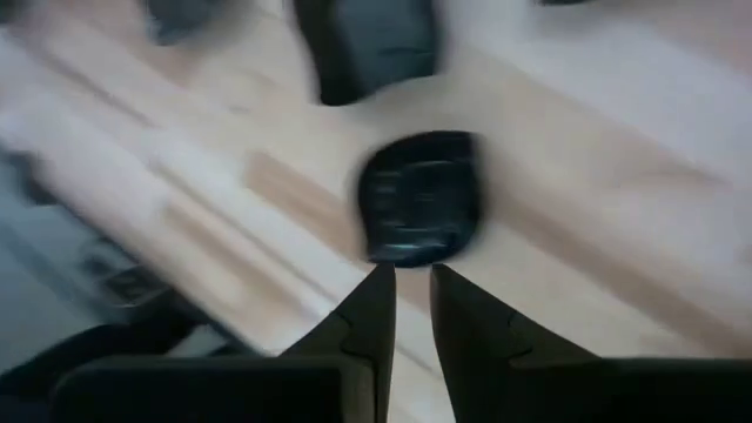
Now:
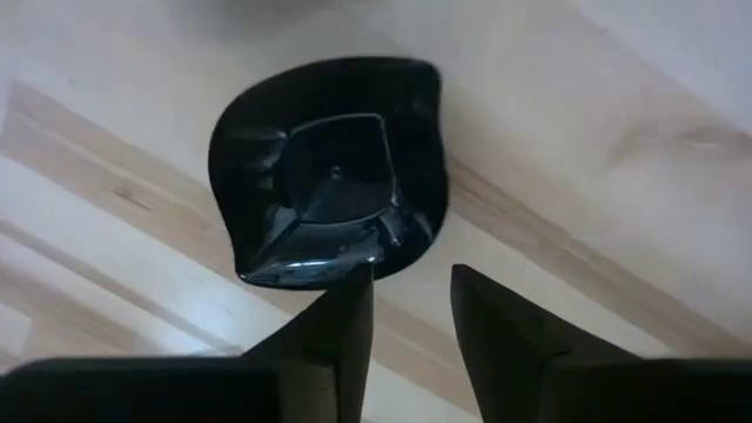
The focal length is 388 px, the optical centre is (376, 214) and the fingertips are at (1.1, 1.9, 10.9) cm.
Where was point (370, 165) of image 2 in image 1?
[441, 190]
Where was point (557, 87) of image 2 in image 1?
[567, 143]
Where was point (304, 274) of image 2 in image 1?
[402, 253]
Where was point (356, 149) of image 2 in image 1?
[435, 182]
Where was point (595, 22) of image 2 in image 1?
[588, 104]
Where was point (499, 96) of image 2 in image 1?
[530, 150]
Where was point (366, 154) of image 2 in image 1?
[440, 185]
